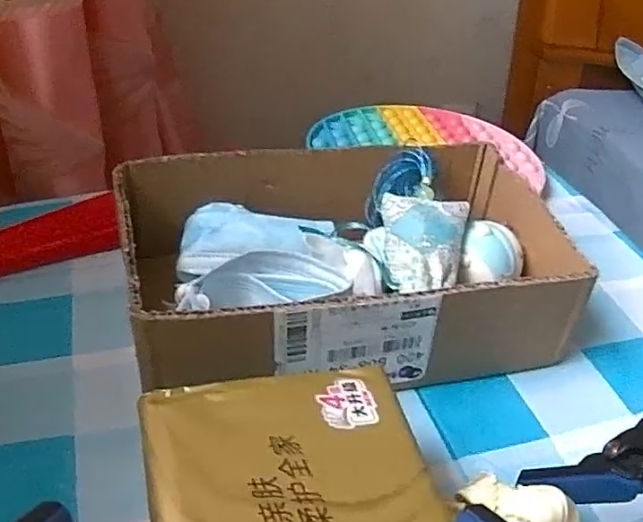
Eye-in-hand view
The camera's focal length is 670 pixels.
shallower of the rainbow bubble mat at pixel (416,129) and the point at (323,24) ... The rainbow bubble mat at pixel (416,129)
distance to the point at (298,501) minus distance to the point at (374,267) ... -14 cm
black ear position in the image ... Not in the image
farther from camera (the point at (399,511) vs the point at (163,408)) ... The point at (163,408)
